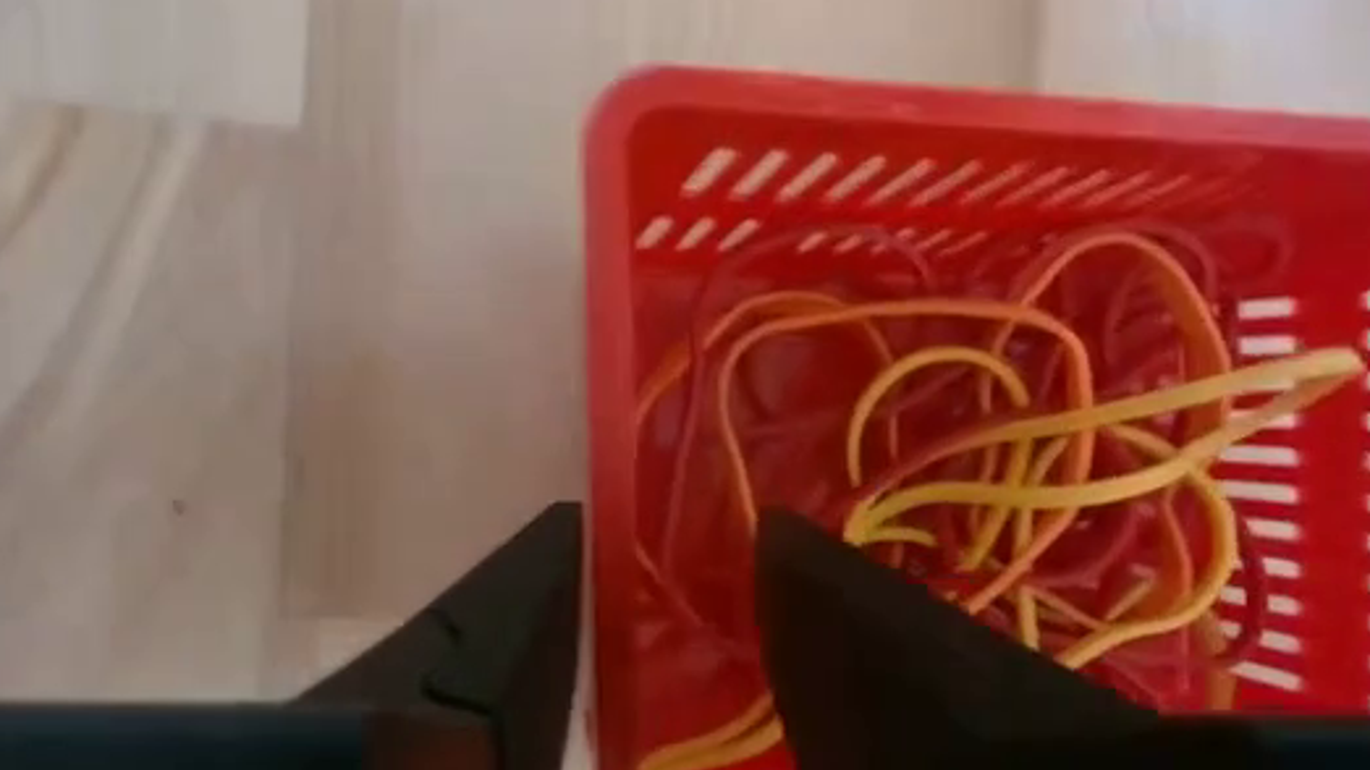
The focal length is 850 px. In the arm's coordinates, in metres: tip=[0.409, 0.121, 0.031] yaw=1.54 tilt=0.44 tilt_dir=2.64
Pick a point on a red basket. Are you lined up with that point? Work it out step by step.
Red basket: at (640, 134)
Where the gripper would land: (627, 507)
Gap right in the image ≈ -0.011 m
Gap up in the image ≈ 0.045 m
Image right, in the arm's axes = (cos(yaw), sin(yaw)) = (cos(1.54), sin(1.54)) = (0.031, 1.000)
Image up, in the arm's axes = (-sin(yaw), cos(yaw)) = (-1.000, 0.031)
Move = gap right * image right + gap up * image up = -0.011 * (0.031, 1.000) + 0.045 * (-1.000, 0.031) = (-0.045, -0.010) m
New position = tip + move = (0.409, 0.121) + (-0.045, -0.010) = (0.364, 0.111) m
Distance to move = sqrt((-0.045)^2 + (-0.010)^2) = 0.046 m
Lined up (within 0.02 m)? 0.046 >= 0.02, so no
